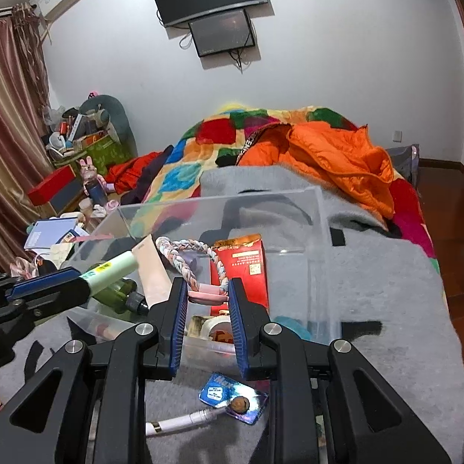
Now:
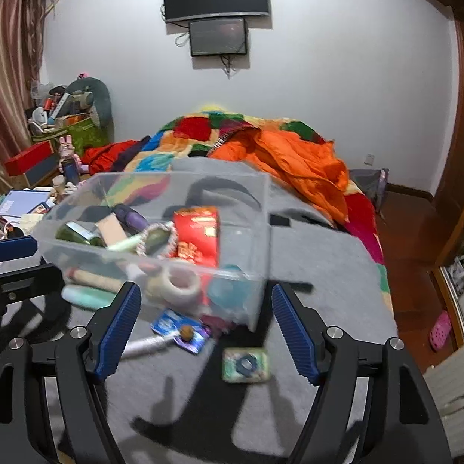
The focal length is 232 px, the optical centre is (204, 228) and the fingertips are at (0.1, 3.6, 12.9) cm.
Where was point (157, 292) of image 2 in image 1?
[199, 354]
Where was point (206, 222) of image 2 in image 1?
[249, 257]
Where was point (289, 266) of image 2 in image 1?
[352, 300]
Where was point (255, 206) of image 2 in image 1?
[303, 221]
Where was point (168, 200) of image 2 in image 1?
[201, 224]
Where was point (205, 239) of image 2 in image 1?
[251, 279]
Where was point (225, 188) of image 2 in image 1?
[265, 201]
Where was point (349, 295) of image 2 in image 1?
[417, 325]
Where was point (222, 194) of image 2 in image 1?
[262, 210]
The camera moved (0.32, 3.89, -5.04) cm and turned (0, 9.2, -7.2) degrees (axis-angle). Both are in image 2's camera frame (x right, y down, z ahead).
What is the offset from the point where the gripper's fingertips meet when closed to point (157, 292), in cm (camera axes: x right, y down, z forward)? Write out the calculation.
In image 1: (199, 354)
Lens distortion: too large to triangulate
Depth ≈ 19.6 cm
Right of the camera ≈ -4.1 cm
Down from the camera ≈ 5.6 cm
Offset = (right, down, depth) - fingertips = (-4.1, 5.6, 19.6) - (0.1, 3.6, 12.9) = (-4.2, 2.0, 6.7) cm
Between the fingers? no
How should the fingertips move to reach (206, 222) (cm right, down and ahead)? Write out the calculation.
In image 1: (249, 257)
Lens distortion: small
With the camera's turn undone = (249, 257) rotated by (0, -9.2, 7.2) degrees = (207, 260)
Shift in y = 260 - 222 = 38 px
Pixels from centre = 260 - 228 = 32 px
Depth = (focal length × move down - pixels from centre × move ahead) / shift = (232 × 3.89 - 32 × (-5.04)) / 38 = (902.48 - (-161.28)) / 38 = 1063.76 / 38 = 28.0 cm
Right of the camera = (x - centre x) × depth / focal length = (206 - 204) × 28.0 / 232 = 0.2 cm
Down from the camera = (y - centre y) × depth / focal length = (222 - 228) × 28.0 / 232 = -0.7 cm
Offset = (right, down, depth) - fingertips = (0.2, -0.7, 28.0) - (0.1, 3.6, 12.9) = (0.1, -4.3, 15.1) cm
Between the fingers? no
